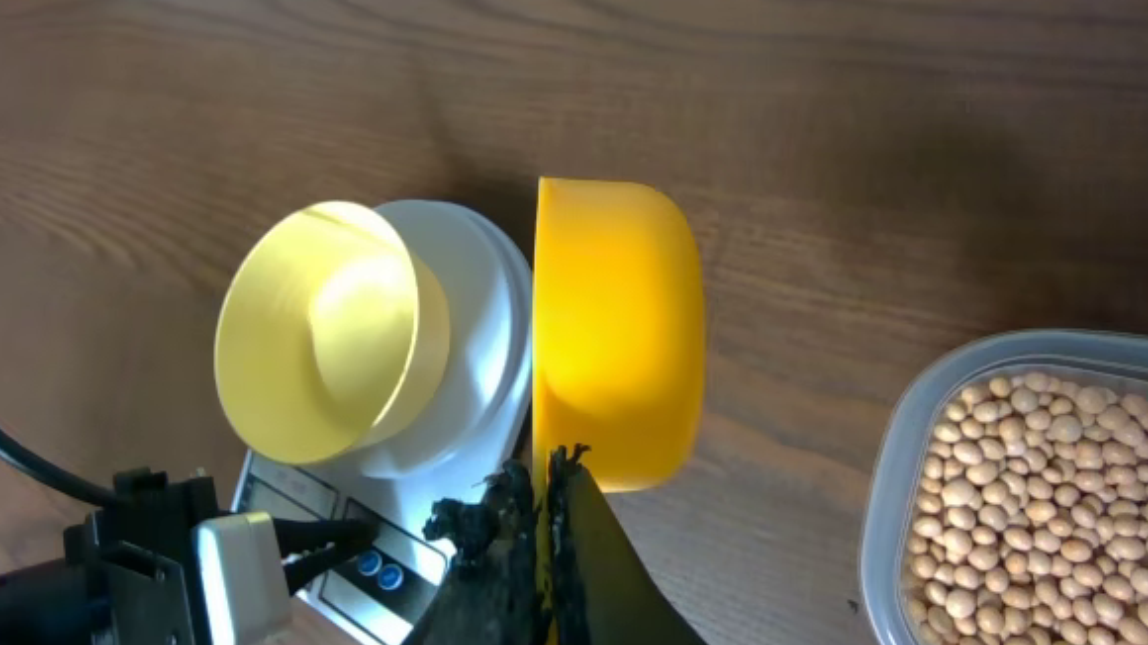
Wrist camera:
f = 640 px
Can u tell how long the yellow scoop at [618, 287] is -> 2.2 in
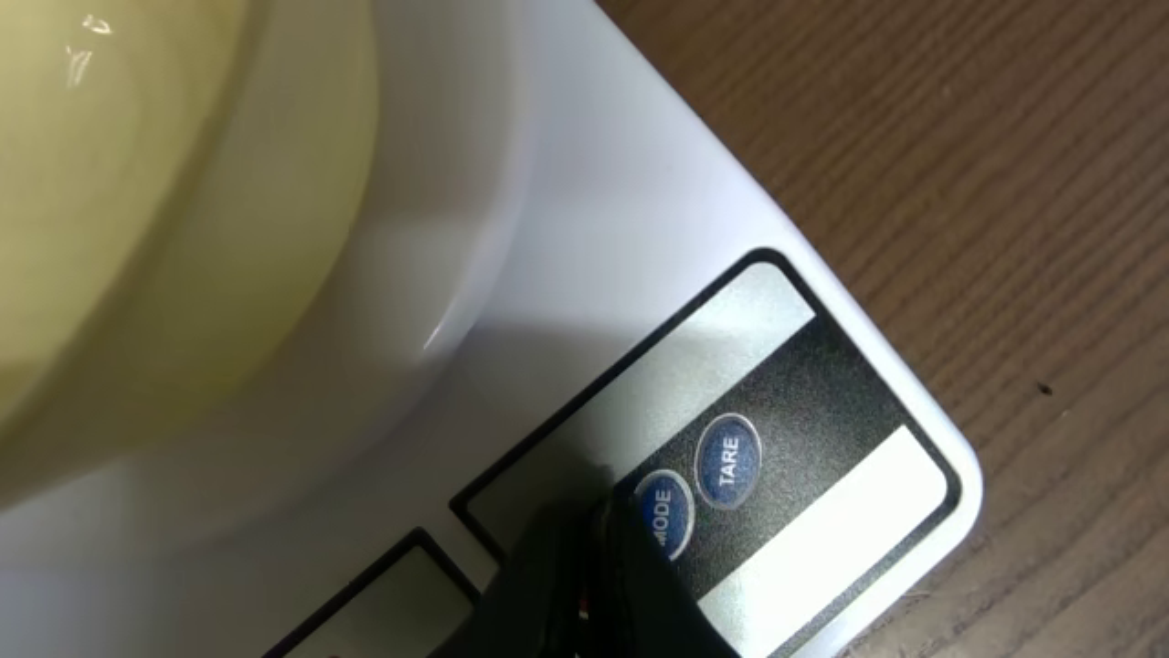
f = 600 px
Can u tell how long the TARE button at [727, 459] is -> 0.6 in
